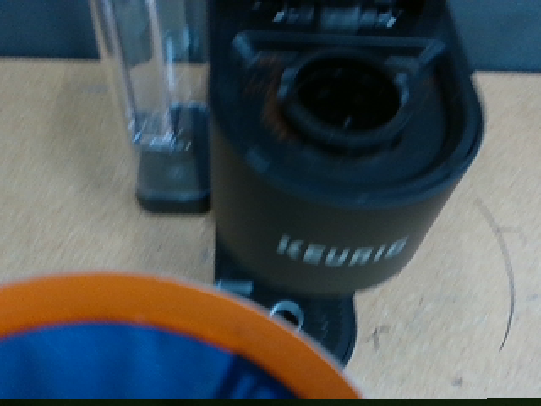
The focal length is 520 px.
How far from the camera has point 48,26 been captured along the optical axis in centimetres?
58.0

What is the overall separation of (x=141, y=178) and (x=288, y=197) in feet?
0.976

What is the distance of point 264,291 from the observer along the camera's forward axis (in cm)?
43.1

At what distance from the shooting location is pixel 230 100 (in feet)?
0.708

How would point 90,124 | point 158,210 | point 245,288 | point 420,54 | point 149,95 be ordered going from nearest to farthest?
point 420,54 < point 149,95 < point 245,288 < point 158,210 < point 90,124

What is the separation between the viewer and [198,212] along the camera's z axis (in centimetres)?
49.8

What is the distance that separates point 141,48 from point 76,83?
33.5cm

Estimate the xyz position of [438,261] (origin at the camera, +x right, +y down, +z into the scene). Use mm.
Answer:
(153, 56, 499)

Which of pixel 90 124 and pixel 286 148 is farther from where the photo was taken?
pixel 90 124

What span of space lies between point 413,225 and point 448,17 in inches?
4.46

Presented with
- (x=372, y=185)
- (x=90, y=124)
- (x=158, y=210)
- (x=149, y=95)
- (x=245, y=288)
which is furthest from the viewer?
(x=90, y=124)

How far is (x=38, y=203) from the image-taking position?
0.494 metres

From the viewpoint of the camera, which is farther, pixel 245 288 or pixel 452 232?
pixel 452 232

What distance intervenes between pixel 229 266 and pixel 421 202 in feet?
0.867

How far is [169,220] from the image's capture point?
497 millimetres

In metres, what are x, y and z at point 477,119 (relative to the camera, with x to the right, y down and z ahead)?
(0.084, -0.035, 0.221)

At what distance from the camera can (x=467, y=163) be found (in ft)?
0.683

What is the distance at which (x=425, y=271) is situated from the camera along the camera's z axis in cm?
49.1

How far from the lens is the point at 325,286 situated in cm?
24.1

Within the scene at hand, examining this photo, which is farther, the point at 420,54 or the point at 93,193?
the point at 93,193

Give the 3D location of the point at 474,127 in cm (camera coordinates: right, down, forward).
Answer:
(8.2, -3.1, 21.8)

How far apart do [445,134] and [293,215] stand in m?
0.078

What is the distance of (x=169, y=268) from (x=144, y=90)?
0.657ft
